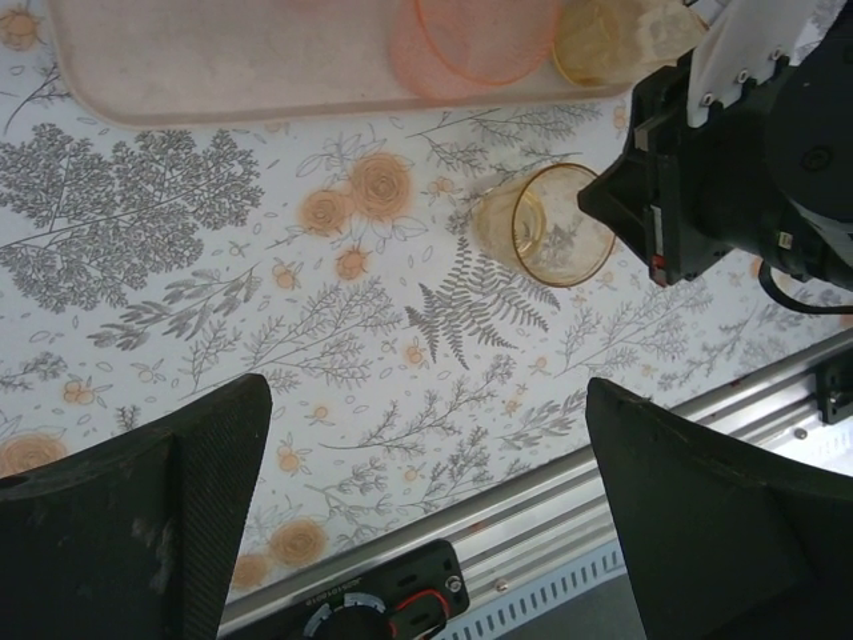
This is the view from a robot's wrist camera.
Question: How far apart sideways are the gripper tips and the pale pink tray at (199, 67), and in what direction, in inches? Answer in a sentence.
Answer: The arm's lateral step to align the jaws with the pale pink tray at (199, 67) is 5.3 inches left.

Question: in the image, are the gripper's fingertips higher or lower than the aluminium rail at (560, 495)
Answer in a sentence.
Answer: The gripper's fingertips are higher in the image.

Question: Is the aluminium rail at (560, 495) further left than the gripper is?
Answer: No.

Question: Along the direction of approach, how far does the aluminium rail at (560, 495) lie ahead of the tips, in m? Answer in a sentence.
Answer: The gripper's remaining advance to be level with the aluminium rail at (560, 495) is 0.097 metres.

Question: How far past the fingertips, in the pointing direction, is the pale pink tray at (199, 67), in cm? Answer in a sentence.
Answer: Only counting the approach direction, the pale pink tray at (199, 67) is forward of the fingertip plane by 22.8 centimetres.

